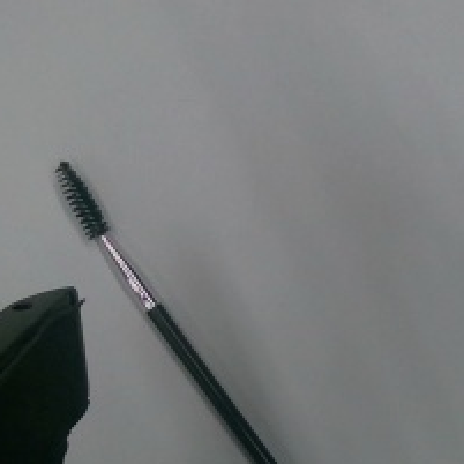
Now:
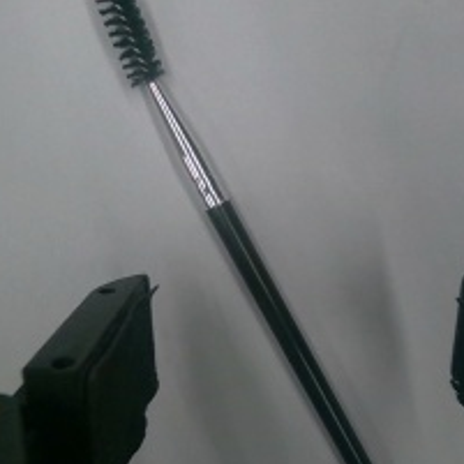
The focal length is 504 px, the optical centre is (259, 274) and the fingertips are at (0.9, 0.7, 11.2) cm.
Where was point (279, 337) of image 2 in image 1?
[214, 403]
